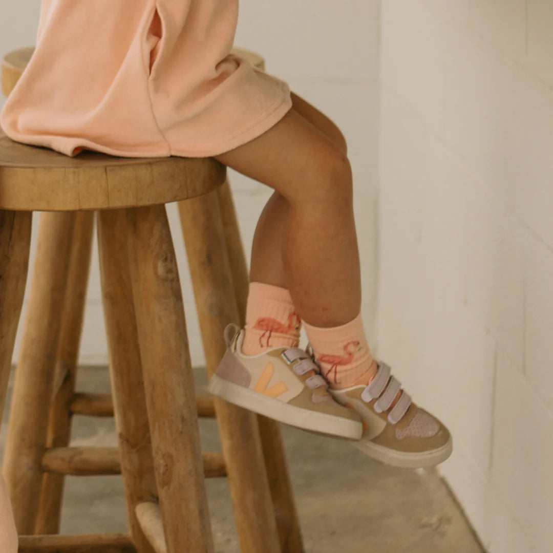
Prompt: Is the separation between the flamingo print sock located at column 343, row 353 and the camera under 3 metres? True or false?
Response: true

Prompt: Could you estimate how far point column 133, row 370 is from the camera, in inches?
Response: about 71.5 inches

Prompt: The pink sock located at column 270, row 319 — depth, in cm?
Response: about 168.6 centimetres

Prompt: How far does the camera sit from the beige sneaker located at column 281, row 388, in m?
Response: about 1.635 metres

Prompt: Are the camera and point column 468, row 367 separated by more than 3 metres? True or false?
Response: false

